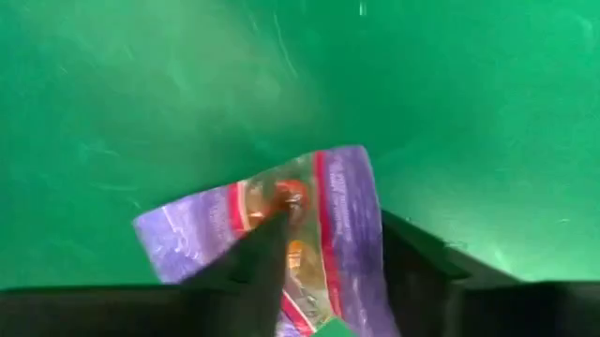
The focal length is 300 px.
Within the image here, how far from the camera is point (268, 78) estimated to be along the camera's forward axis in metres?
0.106

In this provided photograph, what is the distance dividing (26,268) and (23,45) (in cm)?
10.1

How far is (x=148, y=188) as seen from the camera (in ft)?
0.404

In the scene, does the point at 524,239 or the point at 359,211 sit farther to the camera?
the point at 524,239

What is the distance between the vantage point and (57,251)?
137 mm

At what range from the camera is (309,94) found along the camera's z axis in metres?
0.106

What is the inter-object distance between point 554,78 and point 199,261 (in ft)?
0.455

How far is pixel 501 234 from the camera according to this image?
0.114m

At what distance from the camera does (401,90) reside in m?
0.103

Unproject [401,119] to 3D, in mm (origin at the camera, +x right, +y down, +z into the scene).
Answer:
(33, -17, 106)

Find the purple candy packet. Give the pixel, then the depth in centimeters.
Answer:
(319, 211), 9.7 centimeters

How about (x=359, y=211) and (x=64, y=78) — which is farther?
(x=64, y=78)

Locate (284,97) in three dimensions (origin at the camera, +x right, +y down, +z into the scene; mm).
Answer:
(-8, -25, 108)

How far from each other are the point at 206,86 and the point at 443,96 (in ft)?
0.272

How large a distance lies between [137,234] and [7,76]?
0.254 feet

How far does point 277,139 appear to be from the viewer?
112mm

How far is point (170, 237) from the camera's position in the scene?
0.118 meters
